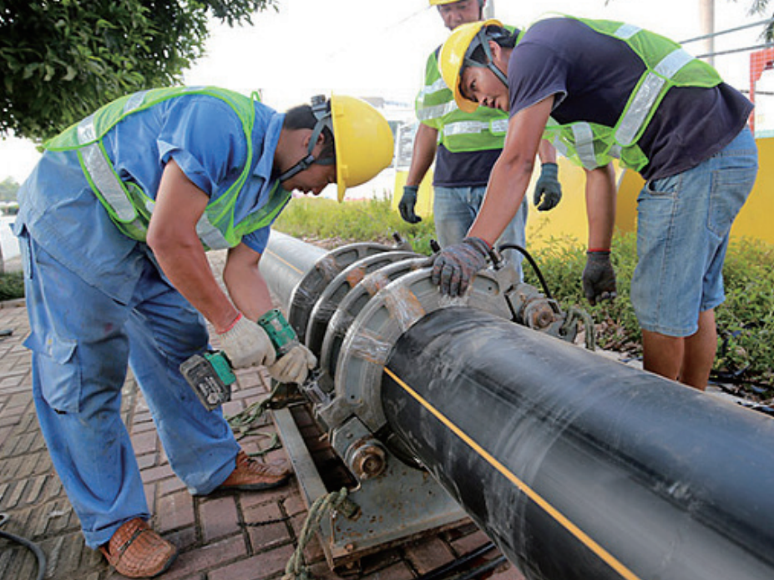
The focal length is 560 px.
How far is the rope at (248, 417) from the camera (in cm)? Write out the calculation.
Edge pixels: (228, 424), (270, 400)
Real size ≈ 25.8 cm
Size in the image = sqrt((270 - 228)^2 + (424 - 400)^2) = 48 px
Depth = focal length * real size / size in the image = 560 * 25.8 / 48 = 301.0 cm
